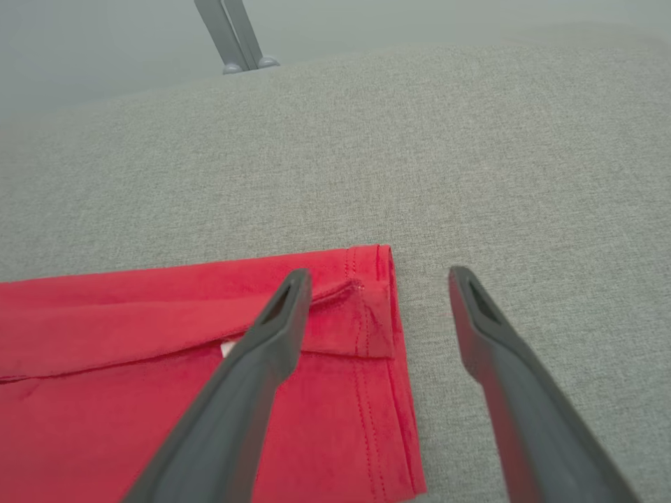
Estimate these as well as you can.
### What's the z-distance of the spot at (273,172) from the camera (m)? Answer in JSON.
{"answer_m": 0.261}

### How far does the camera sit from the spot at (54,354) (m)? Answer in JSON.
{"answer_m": 0.205}

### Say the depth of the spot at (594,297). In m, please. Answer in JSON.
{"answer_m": 0.175}

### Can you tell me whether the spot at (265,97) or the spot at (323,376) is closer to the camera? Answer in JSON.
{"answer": "spot at (323,376)"}

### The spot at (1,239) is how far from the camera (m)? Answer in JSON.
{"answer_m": 0.280}

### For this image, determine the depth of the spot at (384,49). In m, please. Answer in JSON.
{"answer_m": 0.360}

